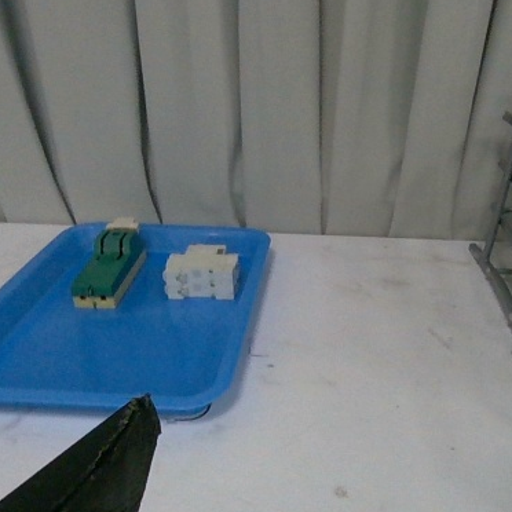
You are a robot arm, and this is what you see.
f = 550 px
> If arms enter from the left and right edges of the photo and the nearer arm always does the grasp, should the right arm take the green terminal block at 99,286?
no
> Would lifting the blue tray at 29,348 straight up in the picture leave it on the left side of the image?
yes
